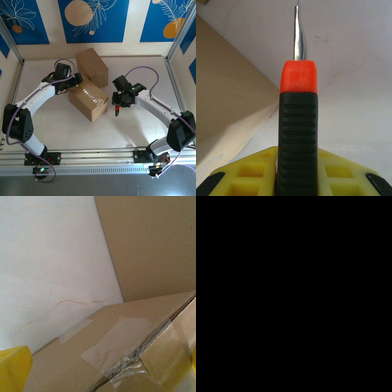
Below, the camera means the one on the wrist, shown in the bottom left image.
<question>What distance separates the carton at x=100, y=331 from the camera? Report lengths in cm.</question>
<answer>Around 14.4 cm.</answer>
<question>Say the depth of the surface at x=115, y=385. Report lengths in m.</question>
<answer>The camera is 0.074 m from the surface at x=115, y=385.</answer>
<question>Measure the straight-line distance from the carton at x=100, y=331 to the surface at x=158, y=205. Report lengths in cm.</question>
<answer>Around 14.0 cm.</answer>
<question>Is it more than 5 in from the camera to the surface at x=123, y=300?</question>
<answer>yes</answer>
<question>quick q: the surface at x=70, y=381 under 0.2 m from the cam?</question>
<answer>yes</answer>
